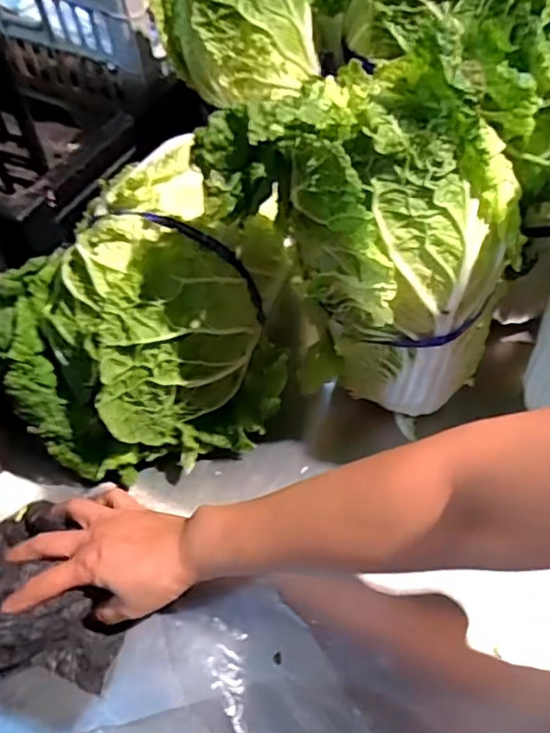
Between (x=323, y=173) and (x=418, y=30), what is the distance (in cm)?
27.6

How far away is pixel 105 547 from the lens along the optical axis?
426 millimetres

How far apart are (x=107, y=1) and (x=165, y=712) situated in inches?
25.10

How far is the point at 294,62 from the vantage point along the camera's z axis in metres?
0.559

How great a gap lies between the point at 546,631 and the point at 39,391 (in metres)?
0.432

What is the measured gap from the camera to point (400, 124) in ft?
1.177

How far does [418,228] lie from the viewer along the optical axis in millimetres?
352

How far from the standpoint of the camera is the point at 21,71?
2.556 ft

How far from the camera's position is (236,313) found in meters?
0.490

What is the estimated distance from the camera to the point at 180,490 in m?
0.537

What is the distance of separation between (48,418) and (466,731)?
1.290 ft

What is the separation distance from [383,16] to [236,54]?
0.128 meters

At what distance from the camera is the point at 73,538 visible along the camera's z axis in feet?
1.471

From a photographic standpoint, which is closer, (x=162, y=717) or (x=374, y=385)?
(x=162, y=717)

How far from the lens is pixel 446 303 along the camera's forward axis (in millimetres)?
393

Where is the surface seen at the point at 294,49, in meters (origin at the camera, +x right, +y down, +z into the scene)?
(0.025, -0.269, 0.559)

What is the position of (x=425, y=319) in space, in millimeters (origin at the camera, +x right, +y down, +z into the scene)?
(108, -30, 406)

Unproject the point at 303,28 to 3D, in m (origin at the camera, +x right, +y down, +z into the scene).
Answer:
(0.033, -0.289, 0.563)

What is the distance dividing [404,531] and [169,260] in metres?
0.264
